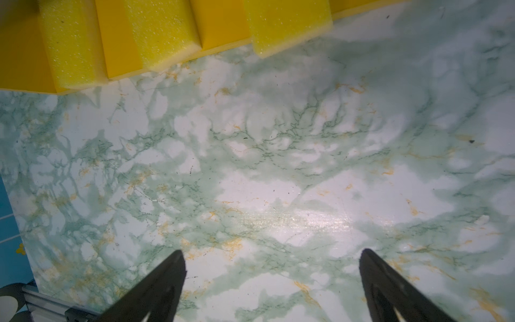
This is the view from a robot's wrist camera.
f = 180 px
Input: Does the yellow sponge at [161, 20] lie on the left-hand or right-hand side of the gripper?
Output: left
Input: Please tell me if, in the camera image, the end effector must shift up or down to be aimed at the yellow sponge at [161, 20].
Output: up
Input: The yellow sponge at [161, 20]: how far in front of the fingers, along the direction the hand points?
Output: roughly 16 cm
